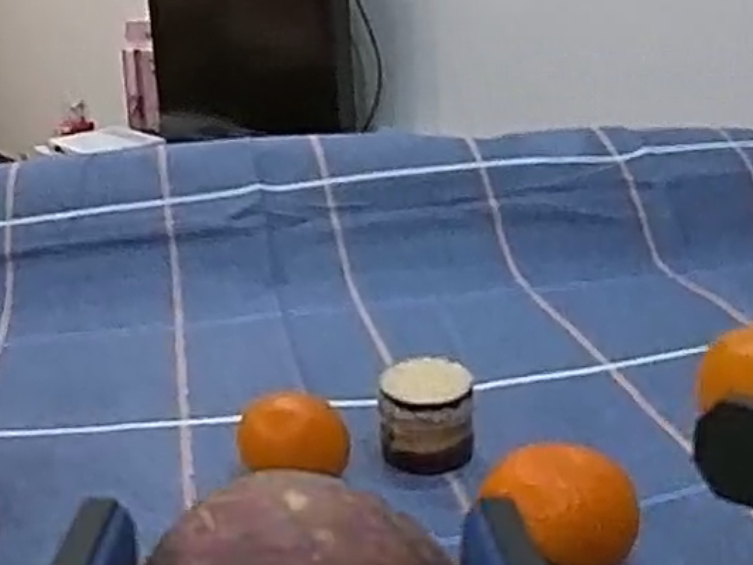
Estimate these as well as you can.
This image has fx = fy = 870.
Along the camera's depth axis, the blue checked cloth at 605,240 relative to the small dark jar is farther.
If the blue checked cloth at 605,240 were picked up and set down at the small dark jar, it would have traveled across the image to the left.
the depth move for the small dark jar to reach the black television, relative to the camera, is farther
